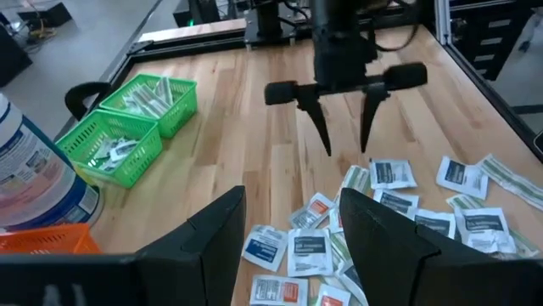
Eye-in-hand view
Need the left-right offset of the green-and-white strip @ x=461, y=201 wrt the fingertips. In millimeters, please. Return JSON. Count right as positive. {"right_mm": 222}
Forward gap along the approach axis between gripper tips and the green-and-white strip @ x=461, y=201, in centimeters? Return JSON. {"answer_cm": 20.2}
